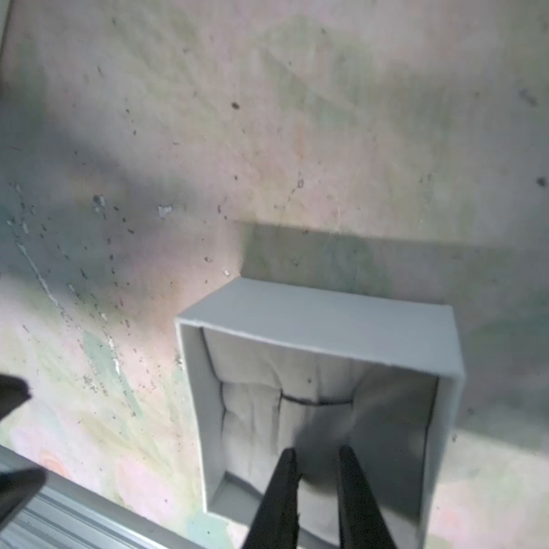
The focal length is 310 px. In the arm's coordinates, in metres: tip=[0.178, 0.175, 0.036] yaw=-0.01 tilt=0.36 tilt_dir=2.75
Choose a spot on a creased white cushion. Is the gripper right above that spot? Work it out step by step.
Creased white cushion: at (256, 403)
Going straight down, the gripper lands at: (312, 460)
Offset right in the image ~ -0.021 m
Offset up in the image ~ 0.012 m
Image right, in the arm's axes = (cos(yaw), sin(yaw)) = (cos(-0.01), sin(-0.01)) = (1.000, -0.010)
Image up, in the arm's axes = (-sin(yaw), cos(yaw)) = (0.010, 1.000)
Move = offset right * image right + offset up * image up = -0.021 * (1.000, -0.010) + 0.012 * (0.010, 1.000) = (-0.021, 0.012) m
Target = tip + move = (0.178, 0.175) + (-0.021, 0.012) = (0.157, 0.187) m
Length of the move = sqrt((-0.021)**2 + 0.012**2) = 0.024 m
Lined up (within 0.02 m)? 0.024 >= 0.02, so no
